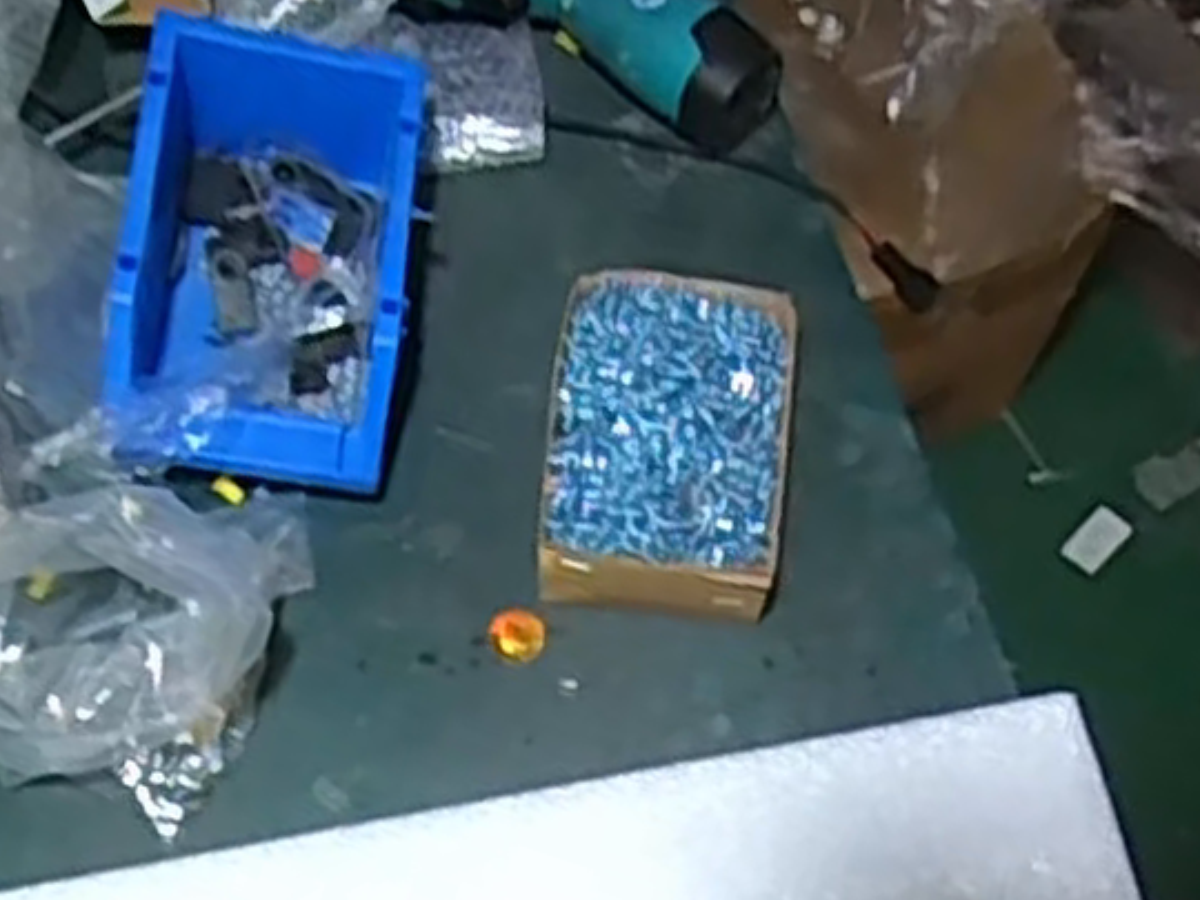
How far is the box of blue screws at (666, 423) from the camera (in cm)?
68.8
